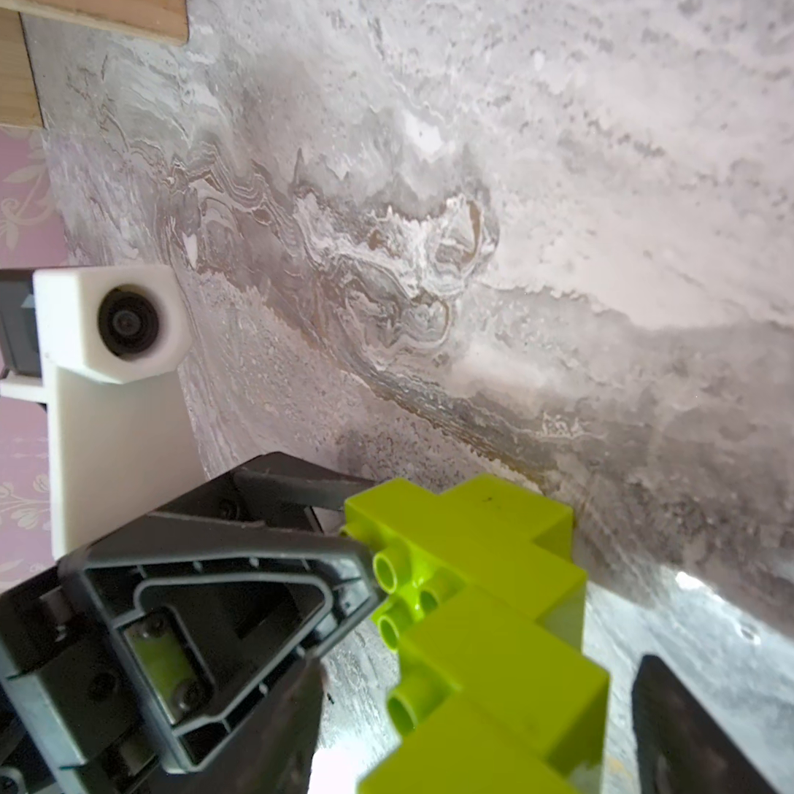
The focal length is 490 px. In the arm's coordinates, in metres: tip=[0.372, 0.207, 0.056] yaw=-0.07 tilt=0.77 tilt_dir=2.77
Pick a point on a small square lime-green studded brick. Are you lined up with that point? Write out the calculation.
Small square lime-green studded brick: at (462, 793)
Where the gripper would land if lowered straight down: (473, 686)
Gap right in the image ~ 0.019 m (measured in the arm's xy plane; from this camera angle, the point appears left of the landing spot)
Gap up in the image ~ 0.013 m (measured in the arm's xy plane; from this camera angle, the point appears below the landing spot)
Image right, in the arm's axes = (cos(yaw), sin(yaw)) = (cos(-0.07), sin(-0.07)) = (0.998, -0.070)
Image up, in the arm's axes = (-sin(yaw), cos(yaw)) = (0.070, 0.998)
Move = gap right * image right + gap up * image up = 0.019 * (0.998, -0.070) + 0.013 * (0.070, 0.998) = (0.020, 0.012) m
Goal = tip + move = (0.372, 0.207) + (0.020, 0.012) = (0.392, 0.219) m
Distance to move = sqrt(0.020**2 + 0.012**2) = 0.023 m
Lined up (within 0.02 m)? 0.023 >= 0.02, so no
